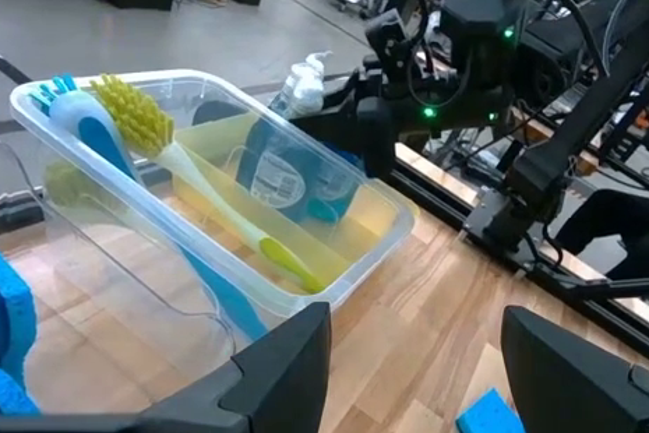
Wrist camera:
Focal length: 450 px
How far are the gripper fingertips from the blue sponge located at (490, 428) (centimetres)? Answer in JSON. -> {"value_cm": 36.0}
